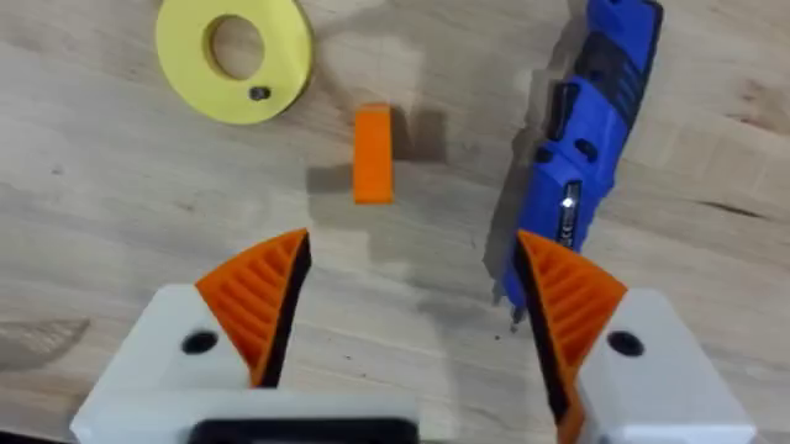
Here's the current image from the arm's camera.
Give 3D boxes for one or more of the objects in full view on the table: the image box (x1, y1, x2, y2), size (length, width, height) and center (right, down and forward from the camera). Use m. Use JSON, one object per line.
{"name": "orange block", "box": [353, 104, 393, 204], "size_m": [0.042, 0.019, 0.090], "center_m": [-0.013, -0.045, 0.260]}

